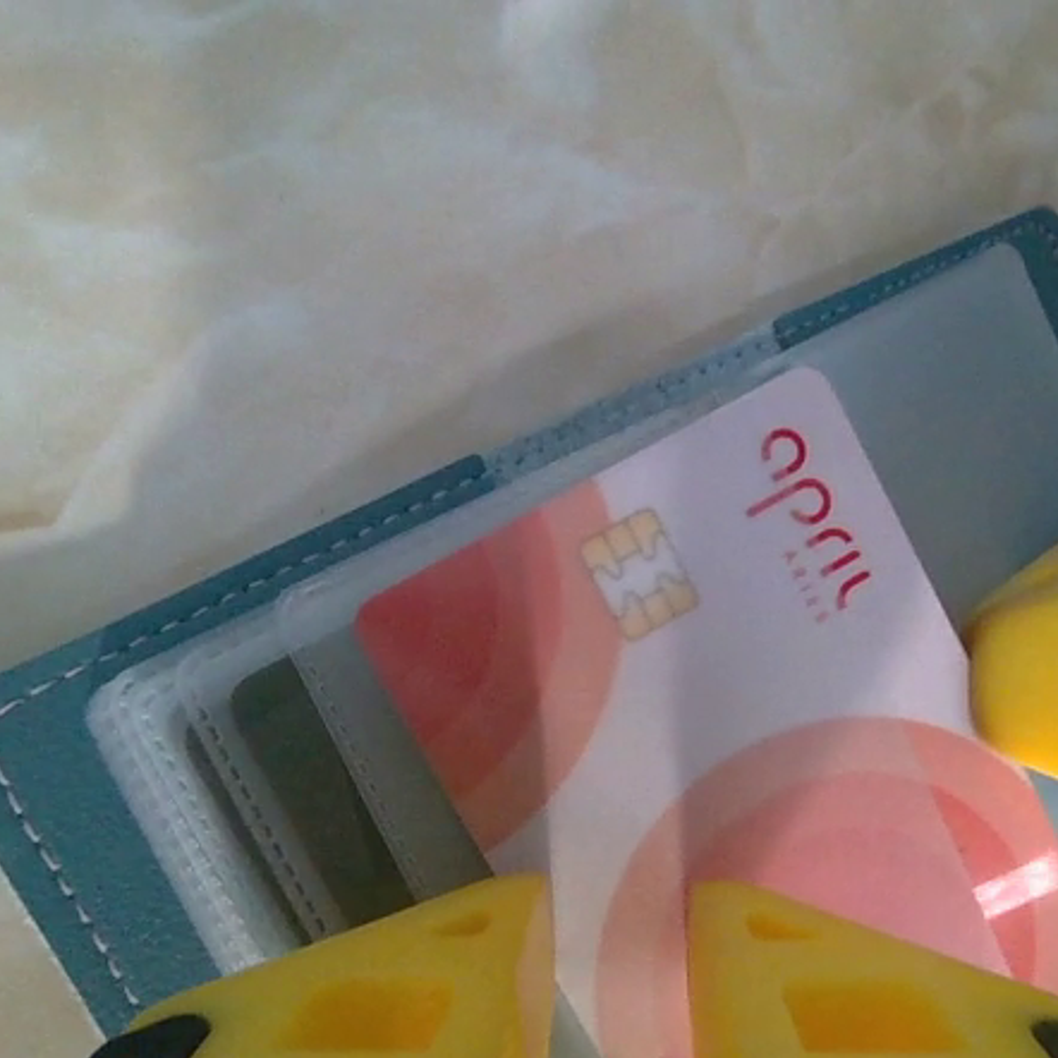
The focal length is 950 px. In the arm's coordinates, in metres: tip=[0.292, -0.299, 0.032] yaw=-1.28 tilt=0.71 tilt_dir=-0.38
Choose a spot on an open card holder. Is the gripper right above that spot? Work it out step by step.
Open card holder: at (29, 771)
Where the gripper would land: (619, 926)
Offset right in the image ≈ -0.052 m
Offset up in the image ≈ 0.015 m
Image right, in the arm's axes = (cos(yaw), sin(yaw)) = (cos(-1.28), sin(-1.28)) = (0.287, -0.958)
Image up, in the arm's axes = (-sin(yaw), cos(yaw)) = (0.958, 0.287)
Move = offset right · image right + offset up · image up = -0.052 · (0.287, -0.958) + 0.015 · (0.958, 0.287) = (-0.001, 0.054) m
Goal = tip + move = (0.292, -0.299) + (-0.001, 0.054) = (0.291, -0.245) m
Distance to move = √((-0.001)² + 0.054²) = 0.054 m
Lined up (within 0.02 m)? 0.054 ≥ 0.02, so no
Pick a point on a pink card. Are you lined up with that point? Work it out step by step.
Pink card: at (771, 697)
Where the gripper would land: (619, 926)
Offset right in the image ≈ 0.014 m
Offset up in the image ≈ 0.022 m
Image right, in the arm's axes = (cos(yaw), sin(yaw)) = (cos(-1.28), sin(-1.28)) = (0.287, -0.958)
Image up, in the arm's axes = (-sin(yaw), cos(yaw)) = (0.958, 0.287)
Move = offset right · image right + offset up · image up = 0.014 · (0.287, -0.958) + 0.022 · (0.958, 0.287) = (0.025, -0.007) m
Goal = tip + move = (0.292, -0.299) + (0.025, -0.007) = (0.317, -0.306) m
Distance to move = √(0.025² + (-0.007)²) = 0.026 m
Lined up (within 0.02 m)? 0.026 ≥ 0.02, so no
